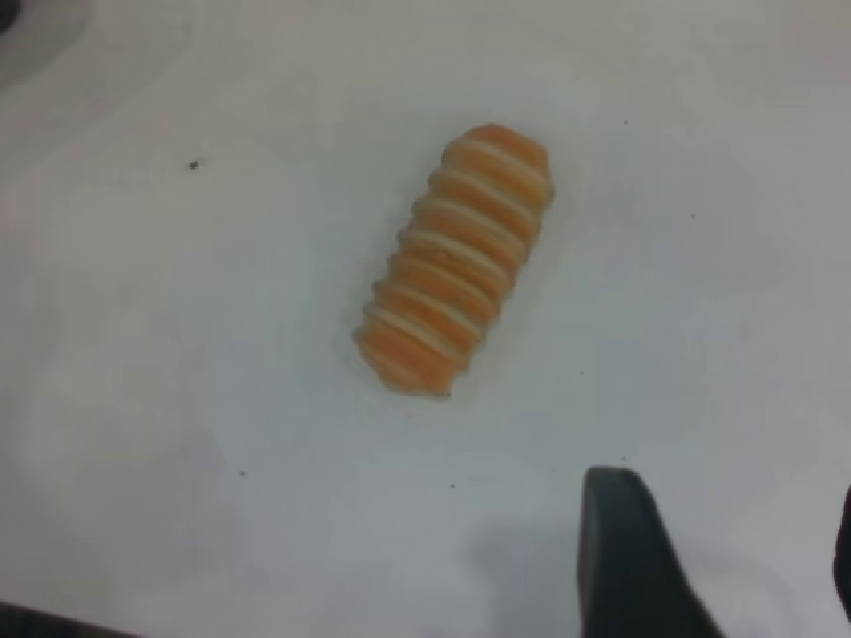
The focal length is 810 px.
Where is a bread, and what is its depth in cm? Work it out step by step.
Pixel: (454, 261)
Opposite edges: (394, 389), (518, 133)
Size in the image = √((518 - 394)² + (389 - 133)²) = 284 px
Real size ≈ 14.6 cm
Depth = focal length · real size / size in the image = 810 · 14.6 / 284 = 41.6 cm
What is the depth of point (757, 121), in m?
0.451
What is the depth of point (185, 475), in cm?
41.1
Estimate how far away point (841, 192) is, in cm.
43.9
